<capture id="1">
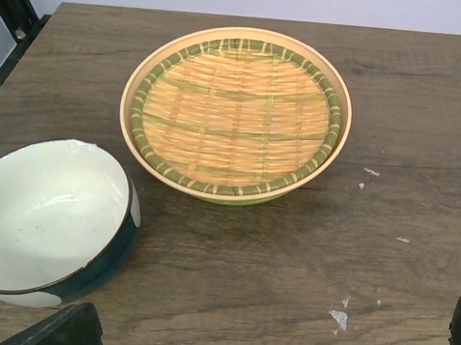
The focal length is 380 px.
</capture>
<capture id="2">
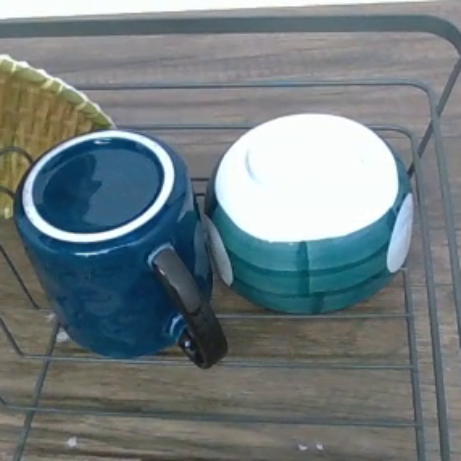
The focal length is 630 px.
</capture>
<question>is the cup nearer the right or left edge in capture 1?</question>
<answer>left</answer>
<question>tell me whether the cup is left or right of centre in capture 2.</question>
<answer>right</answer>
